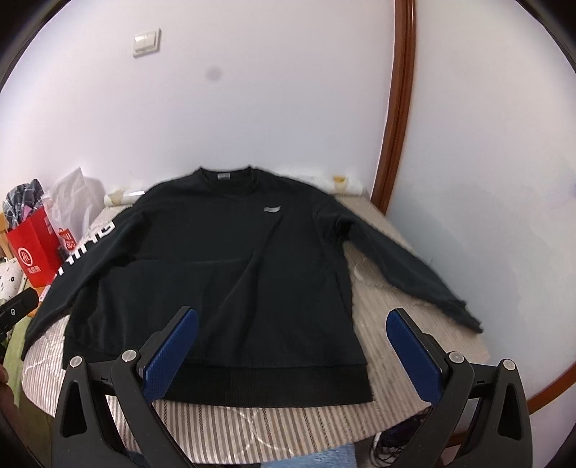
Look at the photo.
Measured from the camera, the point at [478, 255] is 41.7 cm away.
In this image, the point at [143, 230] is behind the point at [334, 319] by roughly 15.4 cm.
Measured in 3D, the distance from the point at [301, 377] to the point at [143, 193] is 70.8 cm.
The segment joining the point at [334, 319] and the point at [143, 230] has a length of 49.0 cm.
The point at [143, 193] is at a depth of 60.6 cm.
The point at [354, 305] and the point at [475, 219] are 39.9 cm apart.
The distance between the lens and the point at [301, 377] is 25.4 cm.
